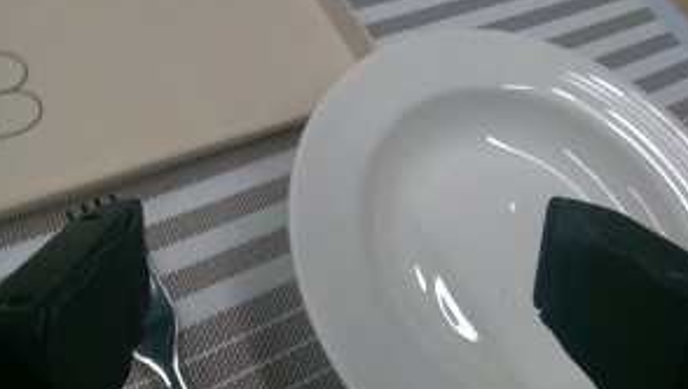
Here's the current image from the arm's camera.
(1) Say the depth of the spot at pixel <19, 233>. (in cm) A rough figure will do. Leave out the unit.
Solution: 19
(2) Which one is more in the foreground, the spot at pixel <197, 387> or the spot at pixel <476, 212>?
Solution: spot at pixel <197, 387>
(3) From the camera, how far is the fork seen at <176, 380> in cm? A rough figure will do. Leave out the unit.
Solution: 18
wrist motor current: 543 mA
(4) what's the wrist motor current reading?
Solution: 543 mA
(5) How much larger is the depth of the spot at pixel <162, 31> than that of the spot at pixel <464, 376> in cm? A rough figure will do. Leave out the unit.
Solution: 5
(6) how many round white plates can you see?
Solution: there is one round white plate.
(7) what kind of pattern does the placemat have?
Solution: it has grey and white stripes.
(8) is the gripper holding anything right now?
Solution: no, the gripper is open with nothing between its fingers.
